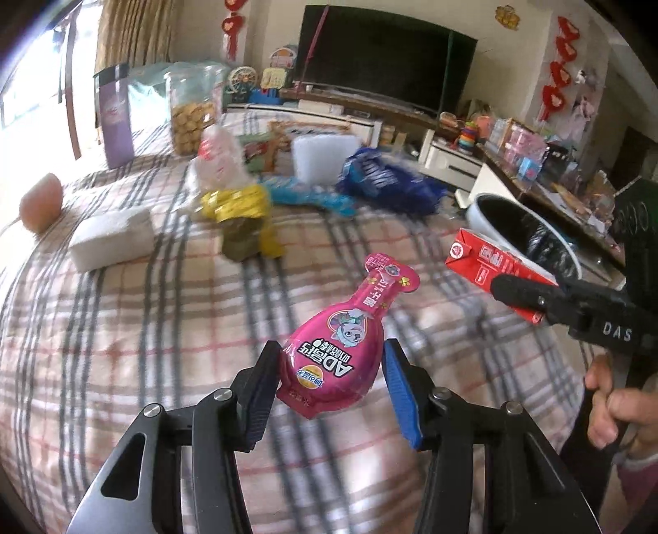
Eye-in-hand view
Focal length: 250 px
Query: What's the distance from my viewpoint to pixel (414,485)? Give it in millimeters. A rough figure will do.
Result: 101 millimetres.
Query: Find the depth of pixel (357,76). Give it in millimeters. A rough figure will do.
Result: 1320 millimetres.
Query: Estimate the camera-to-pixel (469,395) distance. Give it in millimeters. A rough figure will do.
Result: 141 millimetres.
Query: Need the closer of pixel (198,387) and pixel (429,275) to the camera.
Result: Pixel (198,387).
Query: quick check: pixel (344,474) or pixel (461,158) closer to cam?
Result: Pixel (344,474).
